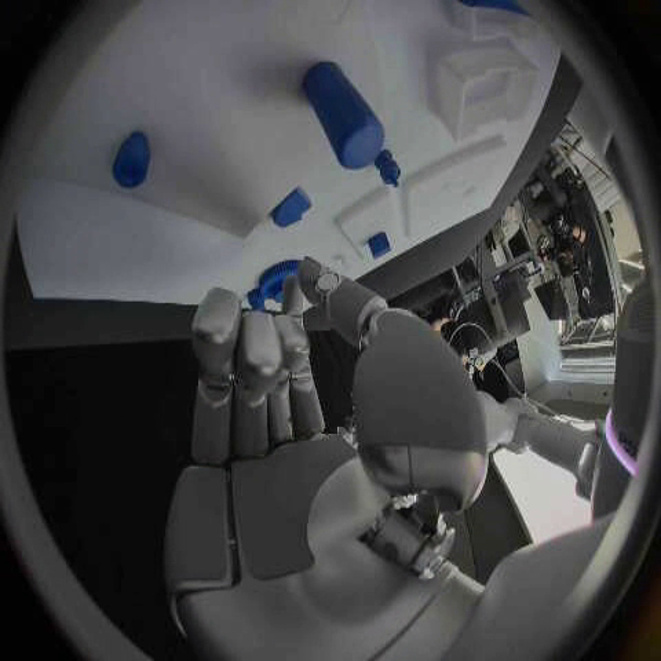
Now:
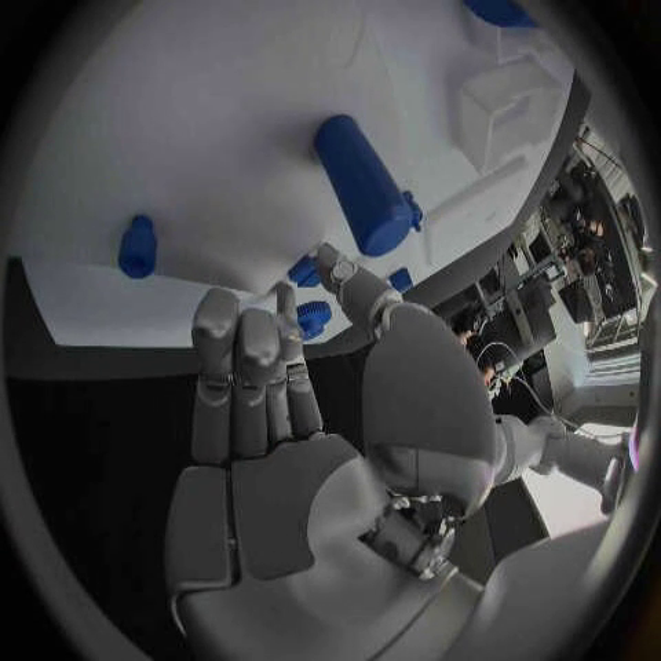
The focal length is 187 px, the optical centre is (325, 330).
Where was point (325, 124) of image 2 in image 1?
[314, 68]
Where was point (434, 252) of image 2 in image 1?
[412, 222]
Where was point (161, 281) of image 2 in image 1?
[145, 216]
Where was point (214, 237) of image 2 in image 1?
[202, 165]
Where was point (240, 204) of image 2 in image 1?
[231, 134]
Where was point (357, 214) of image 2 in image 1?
[336, 128]
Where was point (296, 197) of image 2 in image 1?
[283, 135]
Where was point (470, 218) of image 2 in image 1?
[447, 189]
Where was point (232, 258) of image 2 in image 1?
[216, 191]
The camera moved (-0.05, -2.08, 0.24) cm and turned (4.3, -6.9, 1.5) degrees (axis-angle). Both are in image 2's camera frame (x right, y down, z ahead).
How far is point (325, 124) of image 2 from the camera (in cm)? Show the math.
In image 1: (314, 68)
Lens distortion: too large to triangulate
Estimated depth ≈ 4.6 cm
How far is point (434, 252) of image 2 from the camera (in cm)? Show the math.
In image 1: (412, 222)
Lens distortion: too large to triangulate
Estimated depth ≈ 18.2 cm
